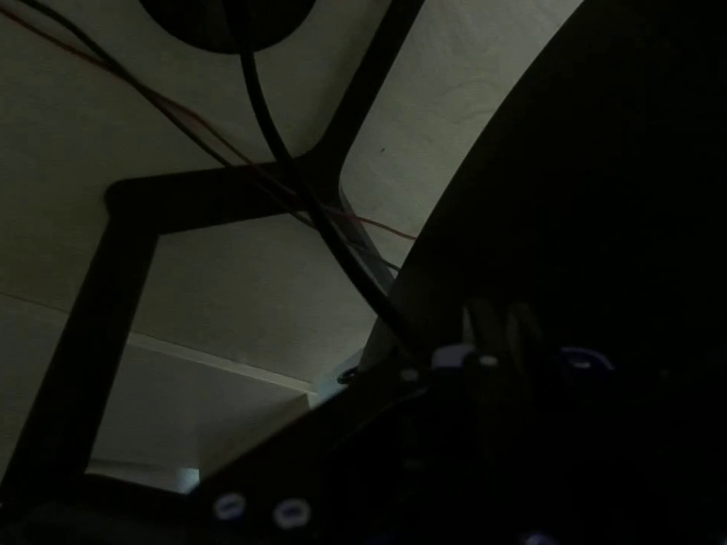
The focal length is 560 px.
Operator: Could you tell me how far apart point (210, 137) and point (54, 91) really are?
Robot: 11.0 cm
Operator: How much distance lies between point (255, 376) and point (354, 88), point to point?
Robot: 42.9 cm
Operator: what depth is point (255, 376) at
Robot: 74.7 cm
Operator: Depth of point (113, 126) from the viewer?
Robot: 44.2 cm
Operator: How far is point (113, 126) from point (343, 35)?
Robot: 18.9 cm
Operator: What depth does the camera see point (210, 137) at?
Robot: 46.4 cm
Operator: Looking at this photo, is point (269, 394) or point (343, 35) farther from where the picture was taken?
Robot: Point (269, 394)
Operator: How far away does point (354, 88) sit from the point where this was shot?
Robot: 46.0 cm
